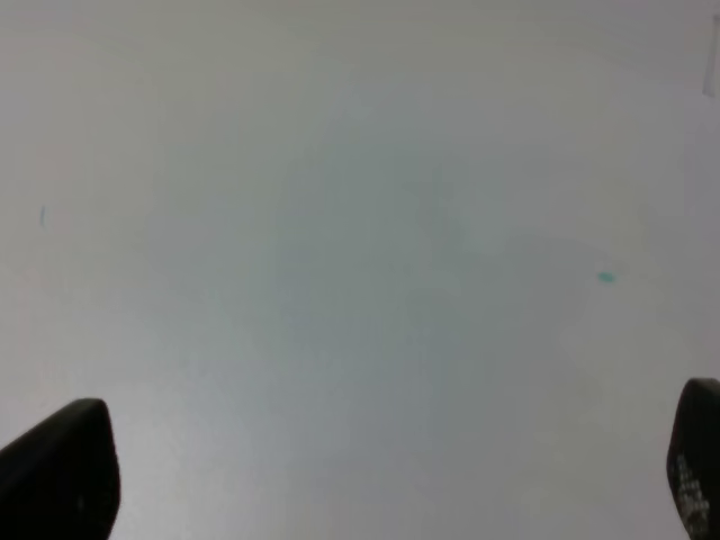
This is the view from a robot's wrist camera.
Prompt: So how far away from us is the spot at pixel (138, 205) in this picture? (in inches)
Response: About 14.4 inches.

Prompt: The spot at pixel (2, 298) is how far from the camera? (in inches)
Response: About 13.3 inches.

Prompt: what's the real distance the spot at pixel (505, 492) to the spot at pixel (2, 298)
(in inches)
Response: About 10.1 inches.

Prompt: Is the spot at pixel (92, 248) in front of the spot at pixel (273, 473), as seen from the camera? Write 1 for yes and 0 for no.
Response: 0

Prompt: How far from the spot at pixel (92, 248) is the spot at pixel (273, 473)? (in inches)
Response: About 5.9 inches.

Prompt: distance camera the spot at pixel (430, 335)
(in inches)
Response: About 13.3 inches.

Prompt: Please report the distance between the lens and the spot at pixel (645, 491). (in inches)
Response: About 12.1 inches.

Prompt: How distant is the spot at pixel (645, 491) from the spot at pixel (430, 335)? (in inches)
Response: About 4.6 inches.

